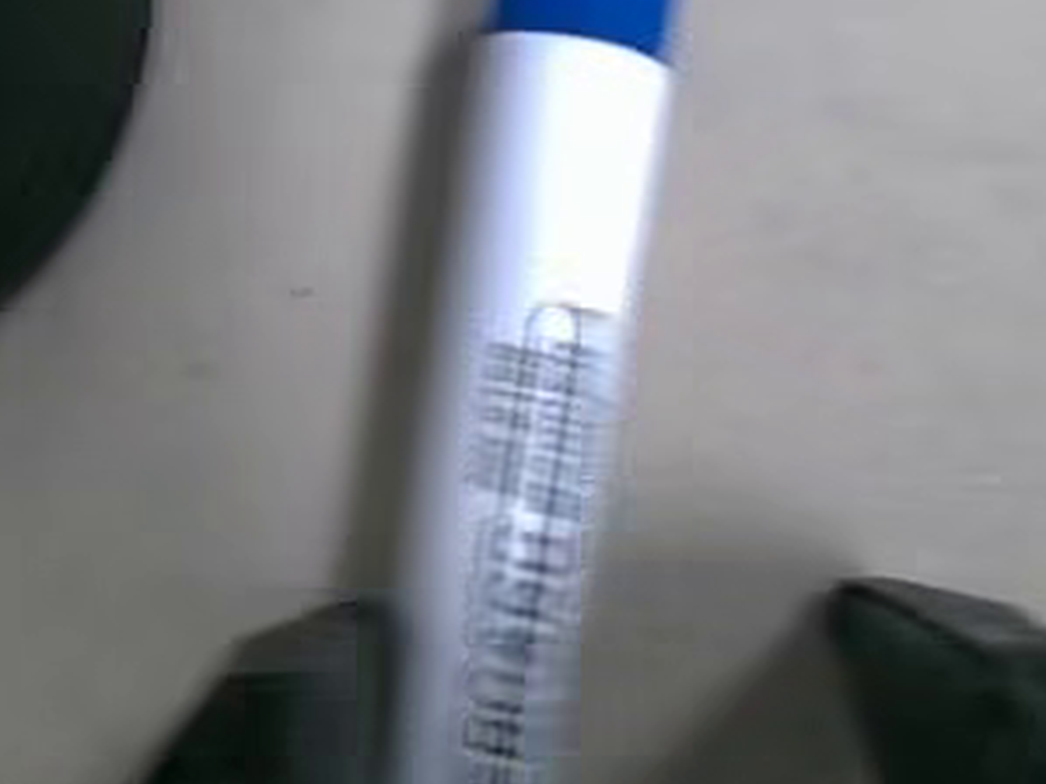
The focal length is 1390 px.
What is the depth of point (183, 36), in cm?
11.3
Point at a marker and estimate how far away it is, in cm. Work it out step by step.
Position in the image: (575, 54)
Endpoints: (402, 559), (586, 587)
Apparent size = sqrt((586 - 402)^2 + (587 - 559)^2) = 186 px
Physical size ≈ 1.4 cm
Depth = focal length * physical size / apparent size = 1390 * 1.4 / 186 = 10.5 cm
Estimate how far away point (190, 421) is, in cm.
11.5
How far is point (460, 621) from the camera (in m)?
0.103
